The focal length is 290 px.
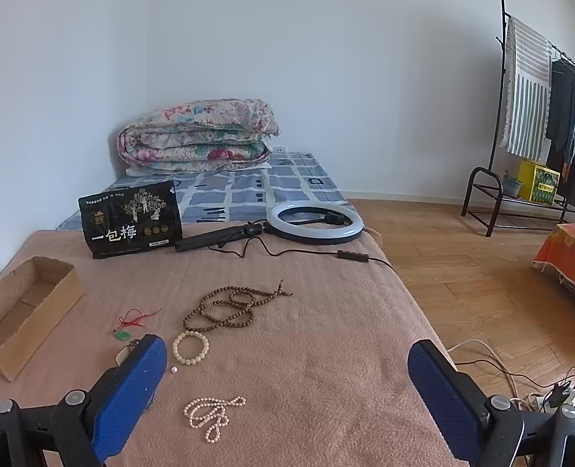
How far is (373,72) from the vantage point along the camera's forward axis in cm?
156.7

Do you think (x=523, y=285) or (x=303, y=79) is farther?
(x=303, y=79)

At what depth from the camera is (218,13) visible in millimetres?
1312

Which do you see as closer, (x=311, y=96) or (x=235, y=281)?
(x=235, y=281)

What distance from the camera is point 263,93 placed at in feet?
5.170

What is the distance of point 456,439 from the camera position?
0.059 metres

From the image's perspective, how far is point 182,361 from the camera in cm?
35.4

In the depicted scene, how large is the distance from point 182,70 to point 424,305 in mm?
1724

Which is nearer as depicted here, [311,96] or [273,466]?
[273,466]

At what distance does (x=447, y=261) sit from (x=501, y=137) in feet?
3.531

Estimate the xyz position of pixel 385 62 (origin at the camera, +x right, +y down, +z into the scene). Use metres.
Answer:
(0.611, -1.081, 1.537)

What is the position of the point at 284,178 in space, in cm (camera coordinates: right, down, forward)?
(-1.3, -22.9, 121.2)

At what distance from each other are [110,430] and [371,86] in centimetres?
192.0

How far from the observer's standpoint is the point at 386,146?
179.4cm

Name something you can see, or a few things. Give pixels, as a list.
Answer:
- cream bead bracelet (191,348)
- pearl necklace (214,414)
- brown bead necklace (230,309)
- clothes rack (497,105)

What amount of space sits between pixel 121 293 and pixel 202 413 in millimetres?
302

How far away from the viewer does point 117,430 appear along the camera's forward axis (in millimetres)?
61

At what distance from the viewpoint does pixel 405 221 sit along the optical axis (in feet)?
5.437
